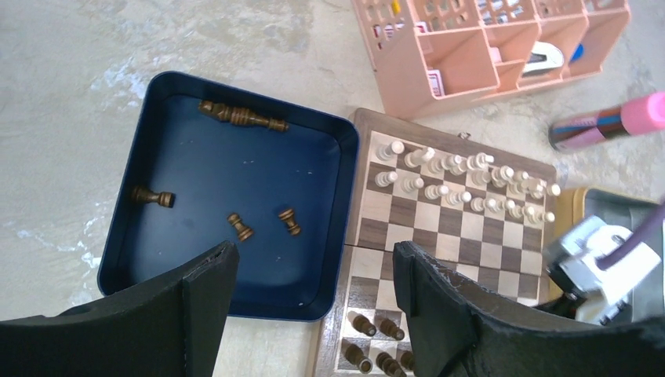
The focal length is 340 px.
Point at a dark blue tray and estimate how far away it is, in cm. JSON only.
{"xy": [252, 172], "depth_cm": 33.4}
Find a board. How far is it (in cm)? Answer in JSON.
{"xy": [485, 243], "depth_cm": 39.0}
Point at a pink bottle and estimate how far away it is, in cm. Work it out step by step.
Pixel: (634, 119)
Opposite edges: (605, 109), (612, 138)
Apparent span = √((612 − 605)² + (138 − 109)²) = 30 px
True span ≈ 3.6 cm
Depth = focal length × true span ÷ apparent span = 340 × 3.6 ÷ 30 = 40.8 cm
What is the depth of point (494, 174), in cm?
36.4
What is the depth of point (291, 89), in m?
0.356
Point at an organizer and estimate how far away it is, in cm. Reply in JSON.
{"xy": [423, 34], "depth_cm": 31.0}
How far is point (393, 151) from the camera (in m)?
0.326
